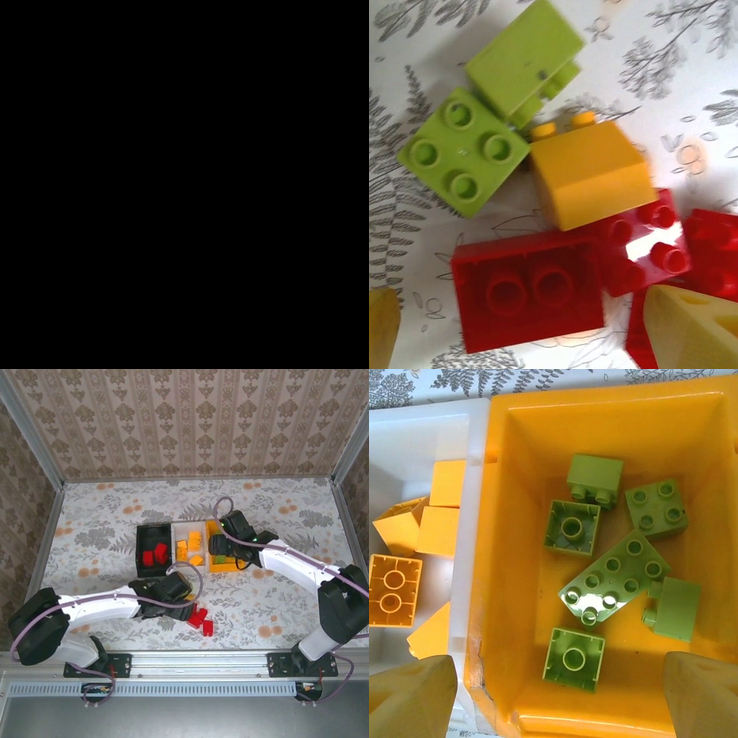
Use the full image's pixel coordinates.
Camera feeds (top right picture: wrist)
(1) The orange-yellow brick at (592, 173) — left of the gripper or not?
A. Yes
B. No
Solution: B.
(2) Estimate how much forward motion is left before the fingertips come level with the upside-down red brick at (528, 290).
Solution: 0.9 cm
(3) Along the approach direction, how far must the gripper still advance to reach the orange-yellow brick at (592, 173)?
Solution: 1.6 cm
